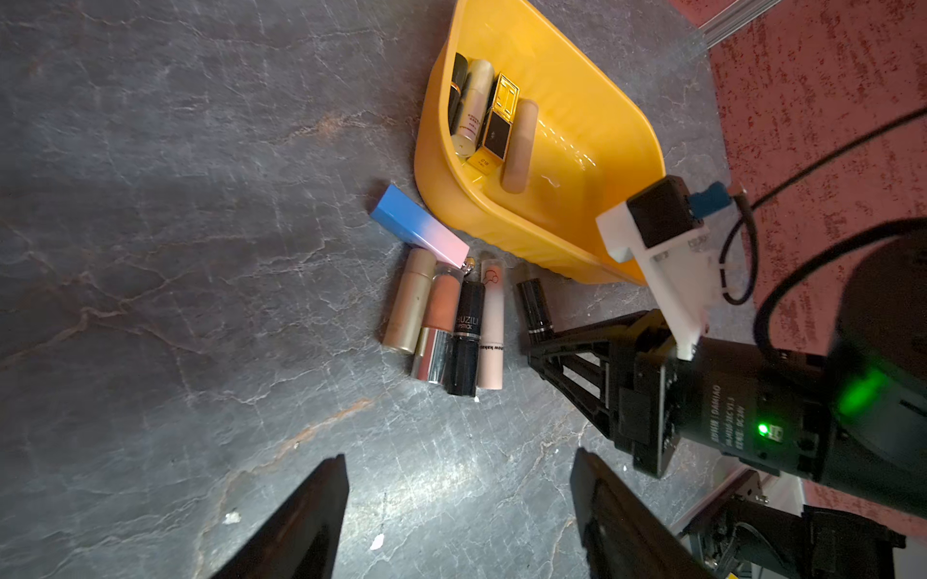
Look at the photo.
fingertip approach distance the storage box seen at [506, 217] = 13.3 centimeters.
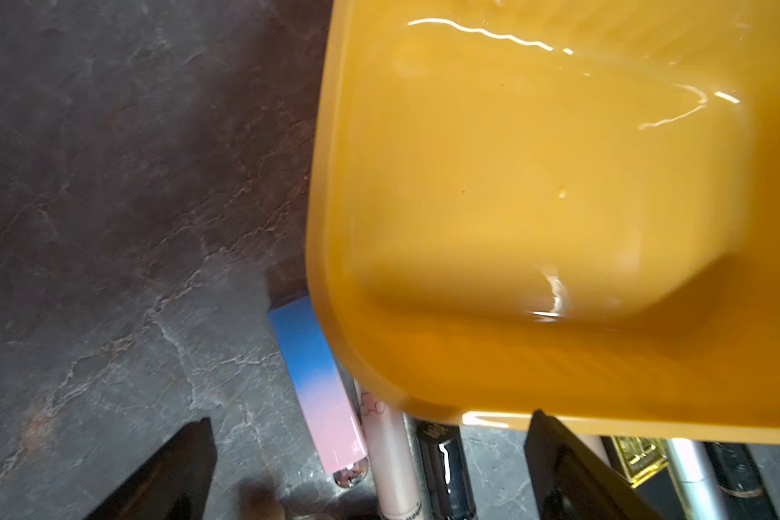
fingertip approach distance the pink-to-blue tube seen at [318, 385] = 4.7 centimeters.
